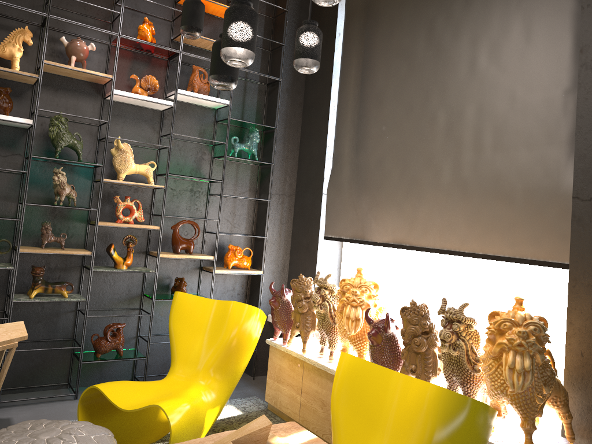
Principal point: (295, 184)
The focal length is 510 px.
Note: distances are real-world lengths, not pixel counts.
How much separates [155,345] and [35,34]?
2.65 meters

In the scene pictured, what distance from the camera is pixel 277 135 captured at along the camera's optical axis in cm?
483

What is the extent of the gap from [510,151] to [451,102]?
0.60 metres

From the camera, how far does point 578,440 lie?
237 centimetres

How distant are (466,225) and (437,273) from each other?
2.09 feet

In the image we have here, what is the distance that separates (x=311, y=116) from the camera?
192 inches

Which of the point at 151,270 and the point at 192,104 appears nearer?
the point at 151,270

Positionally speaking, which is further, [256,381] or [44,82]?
[256,381]

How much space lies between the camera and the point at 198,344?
3.27m

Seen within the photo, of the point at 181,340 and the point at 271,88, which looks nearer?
the point at 181,340

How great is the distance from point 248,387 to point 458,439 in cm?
290

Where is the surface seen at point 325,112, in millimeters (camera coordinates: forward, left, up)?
(4688, -268, 665)

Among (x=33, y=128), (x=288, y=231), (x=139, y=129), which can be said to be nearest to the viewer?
(x=33, y=128)

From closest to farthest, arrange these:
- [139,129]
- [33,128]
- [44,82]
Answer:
[33,128], [44,82], [139,129]

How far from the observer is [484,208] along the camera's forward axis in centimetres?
318

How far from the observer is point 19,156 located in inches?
149

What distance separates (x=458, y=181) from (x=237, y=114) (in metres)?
2.26

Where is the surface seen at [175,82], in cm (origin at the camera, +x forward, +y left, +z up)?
(446, 105, 89)

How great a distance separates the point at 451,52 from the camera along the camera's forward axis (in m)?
3.55

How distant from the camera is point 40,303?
384cm

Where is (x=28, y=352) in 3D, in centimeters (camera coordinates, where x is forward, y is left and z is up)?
(380, 199, -124)

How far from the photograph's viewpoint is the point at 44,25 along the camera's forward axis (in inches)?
151

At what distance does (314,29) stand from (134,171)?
90.7 inches
